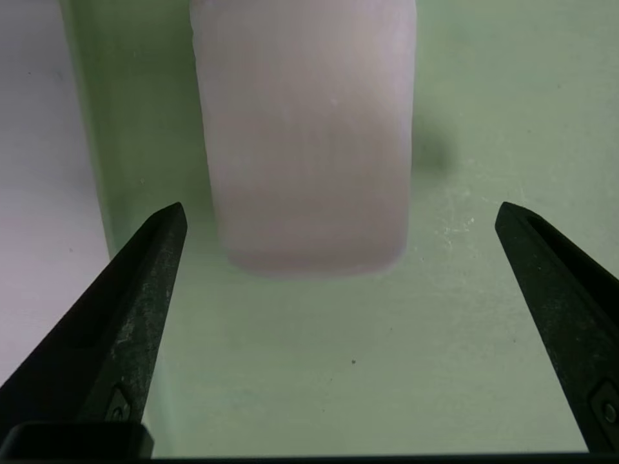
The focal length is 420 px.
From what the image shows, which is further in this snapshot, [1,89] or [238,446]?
[238,446]

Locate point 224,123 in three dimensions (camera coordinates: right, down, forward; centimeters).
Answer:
(-2.4, -3.0, 11.4)

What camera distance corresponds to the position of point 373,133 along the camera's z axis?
0.114 metres

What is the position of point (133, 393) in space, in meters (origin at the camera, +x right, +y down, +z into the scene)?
(-0.035, 0.032, 0.082)

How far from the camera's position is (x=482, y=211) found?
0.497ft

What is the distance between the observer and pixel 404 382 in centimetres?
18.1

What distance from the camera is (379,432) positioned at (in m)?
0.192

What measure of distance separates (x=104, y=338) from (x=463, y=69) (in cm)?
12.7

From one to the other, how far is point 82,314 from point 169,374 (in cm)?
11.0

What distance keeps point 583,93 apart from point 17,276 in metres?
0.217

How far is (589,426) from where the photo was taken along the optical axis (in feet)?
0.274

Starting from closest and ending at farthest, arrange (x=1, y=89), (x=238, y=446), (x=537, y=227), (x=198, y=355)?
(x=537, y=227) < (x=1, y=89) < (x=198, y=355) < (x=238, y=446)

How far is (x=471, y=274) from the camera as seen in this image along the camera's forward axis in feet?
0.528

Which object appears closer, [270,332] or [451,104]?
[451,104]

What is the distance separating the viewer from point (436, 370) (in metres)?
0.178

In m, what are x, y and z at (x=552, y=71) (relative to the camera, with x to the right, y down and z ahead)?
(0.079, -0.052, 0.134)

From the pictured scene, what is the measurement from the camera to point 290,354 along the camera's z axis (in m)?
0.175

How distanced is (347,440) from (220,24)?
17.9 cm

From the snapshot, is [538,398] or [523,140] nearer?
[523,140]

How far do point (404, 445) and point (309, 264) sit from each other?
12.0 cm

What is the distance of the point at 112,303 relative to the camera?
83 mm

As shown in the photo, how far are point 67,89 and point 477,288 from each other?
0.164 metres

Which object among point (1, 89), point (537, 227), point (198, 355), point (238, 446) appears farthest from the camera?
point (238, 446)
